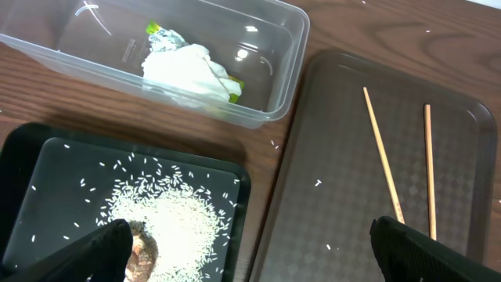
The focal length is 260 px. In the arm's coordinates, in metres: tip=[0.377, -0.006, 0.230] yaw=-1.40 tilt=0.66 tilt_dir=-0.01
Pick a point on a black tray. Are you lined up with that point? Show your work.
Black tray: at (31, 157)
Going straight down, the gripper lands at: (225, 202)
Offset right in the image: about -0.234 m
Offset up in the image: about 0.051 m
Image right, in the arm's axes = (cos(yaw), sin(yaw)) = (cos(-1.40), sin(-1.40)) = (0.170, -0.985)
Image up, in the arm's axes = (-sin(yaw), cos(yaw)) = (0.985, 0.170)
Move = offset right * image right + offset up * image up = -0.234 * (0.170, -0.985) + 0.051 * (0.985, 0.170) = (0.010, 0.239) m
New position = tip + move = (0.377, -0.006) + (0.010, 0.239) = (0.387, 0.233) m
Distance to move = sqrt(0.010^2 + 0.239^2) = 0.239 m
Lined up (within 0.02 m)? 0.239 >= 0.02, so no
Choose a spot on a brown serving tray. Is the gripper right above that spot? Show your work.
Brown serving tray: at (337, 157)
Going straight down, the gripper lands at: (225, 202)
Offset right in the image: about 0.153 m
Offset up in the image: about 0.063 m
Image right, in the arm's axes = (cos(yaw), sin(yaw)) = (cos(-1.40), sin(-1.40)) = (0.170, -0.985)
Image up, in the arm's axes = (-sin(yaw), cos(yaw)) = (0.985, 0.170)
Move = offset right * image right + offset up * image up = 0.153 * (0.170, -0.985) + 0.063 * (0.985, 0.170) = (0.088, -0.140) m
New position = tip + move = (0.377, -0.006) + (0.088, -0.140) = (0.465, -0.146) m
Distance to move = sqrt(0.088^2 + (-0.140)^2) = 0.165 m
Lined up (within 0.02 m)? 0.165 >= 0.02, so no
